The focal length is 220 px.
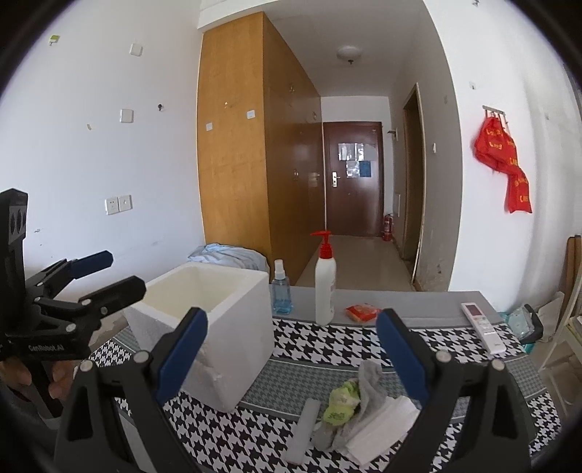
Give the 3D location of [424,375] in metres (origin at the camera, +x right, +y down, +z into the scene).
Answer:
(0.048, 0.047, 0.061)

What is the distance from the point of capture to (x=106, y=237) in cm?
87.3

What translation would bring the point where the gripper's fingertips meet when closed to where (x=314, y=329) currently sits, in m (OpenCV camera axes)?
(0.046, 0.135, 0.314)

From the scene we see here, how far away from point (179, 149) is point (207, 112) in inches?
14.92

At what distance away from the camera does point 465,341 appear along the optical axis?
0.323m

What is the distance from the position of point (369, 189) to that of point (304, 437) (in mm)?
3796

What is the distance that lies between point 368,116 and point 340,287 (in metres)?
2.926

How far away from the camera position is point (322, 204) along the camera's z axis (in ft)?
11.714

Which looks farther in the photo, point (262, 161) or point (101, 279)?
point (262, 161)

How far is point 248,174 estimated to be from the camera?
57.66 inches

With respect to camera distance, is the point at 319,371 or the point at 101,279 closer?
the point at 319,371

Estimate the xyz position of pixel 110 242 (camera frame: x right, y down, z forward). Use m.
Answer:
(-0.970, -0.029, 0.903)

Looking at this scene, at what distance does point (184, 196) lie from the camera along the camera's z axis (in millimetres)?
1453

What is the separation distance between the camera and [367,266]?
257.6cm

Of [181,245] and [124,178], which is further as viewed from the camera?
[181,245]

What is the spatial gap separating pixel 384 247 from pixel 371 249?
0.854ft

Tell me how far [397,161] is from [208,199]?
109.12 inches

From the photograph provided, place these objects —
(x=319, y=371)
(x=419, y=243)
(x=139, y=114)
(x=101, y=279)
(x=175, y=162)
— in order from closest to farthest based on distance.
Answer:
1. (x=319, y=371)
2. (x=101, y=279)
3. (x=139, y=114)
4. (x=175, y=162)
5. (x=419, y=243)

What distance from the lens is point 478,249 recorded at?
41.11 inches

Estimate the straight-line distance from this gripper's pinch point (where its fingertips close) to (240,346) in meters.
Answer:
0.186

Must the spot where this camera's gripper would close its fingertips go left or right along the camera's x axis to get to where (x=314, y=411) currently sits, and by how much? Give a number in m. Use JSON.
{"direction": "right", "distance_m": 0.031}

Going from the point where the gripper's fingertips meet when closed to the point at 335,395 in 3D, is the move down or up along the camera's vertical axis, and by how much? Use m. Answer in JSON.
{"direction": "down", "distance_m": 0.147}

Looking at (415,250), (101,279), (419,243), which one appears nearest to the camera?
(101,279)

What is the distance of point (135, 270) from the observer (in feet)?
3.560

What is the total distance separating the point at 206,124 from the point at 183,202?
0.630 m

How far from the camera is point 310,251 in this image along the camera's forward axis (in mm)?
2841

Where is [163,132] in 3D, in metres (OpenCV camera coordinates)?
(-0.850, -0.765, 1.162)
